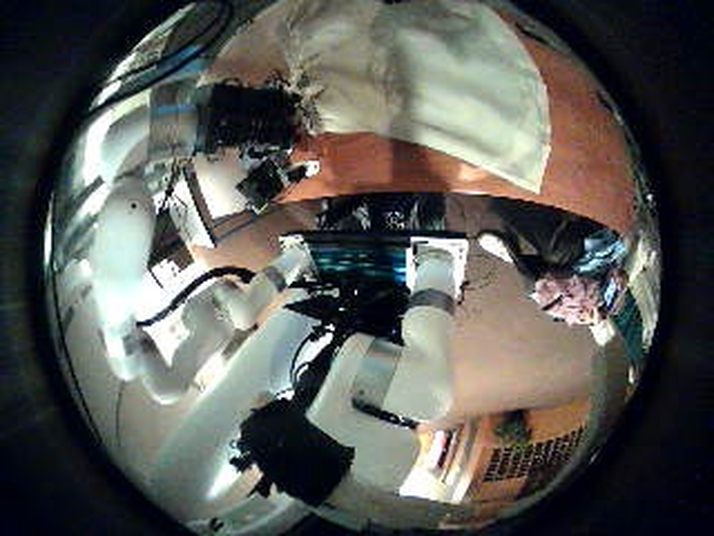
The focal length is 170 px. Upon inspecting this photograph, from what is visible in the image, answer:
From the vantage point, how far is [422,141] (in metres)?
0.216

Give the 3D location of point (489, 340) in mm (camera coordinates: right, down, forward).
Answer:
(1396, 774, 1293)

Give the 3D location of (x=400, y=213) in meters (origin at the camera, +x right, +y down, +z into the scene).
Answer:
(0.125, -0.129, 0.410)

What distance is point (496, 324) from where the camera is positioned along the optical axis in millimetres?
1170

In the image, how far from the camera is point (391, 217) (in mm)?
426

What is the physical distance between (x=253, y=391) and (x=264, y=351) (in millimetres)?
233

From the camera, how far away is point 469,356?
1.541m

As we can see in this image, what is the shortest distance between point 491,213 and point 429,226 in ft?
1.616

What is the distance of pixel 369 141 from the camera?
0.255 meters

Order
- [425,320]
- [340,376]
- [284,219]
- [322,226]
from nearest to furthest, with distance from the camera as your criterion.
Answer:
[340,376], [425,320], [322,226], [284,219]

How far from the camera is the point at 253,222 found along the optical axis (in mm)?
1254

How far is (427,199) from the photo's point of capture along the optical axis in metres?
0.648

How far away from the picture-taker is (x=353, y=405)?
176 millimetres

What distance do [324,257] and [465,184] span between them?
444mm

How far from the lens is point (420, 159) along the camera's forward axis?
23.7 centimetres

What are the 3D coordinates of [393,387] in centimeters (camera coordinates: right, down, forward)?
(5.1, 14.8, 17.0)

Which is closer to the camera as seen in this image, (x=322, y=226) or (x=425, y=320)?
(x=425, y=320)

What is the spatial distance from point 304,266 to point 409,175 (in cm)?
44.8

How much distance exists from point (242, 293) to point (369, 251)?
1.221 feet

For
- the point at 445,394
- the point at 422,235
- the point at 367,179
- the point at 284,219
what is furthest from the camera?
the point at 284,219

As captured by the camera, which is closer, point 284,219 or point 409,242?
point 409,242

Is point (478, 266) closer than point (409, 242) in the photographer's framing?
No

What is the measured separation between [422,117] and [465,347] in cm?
207.3
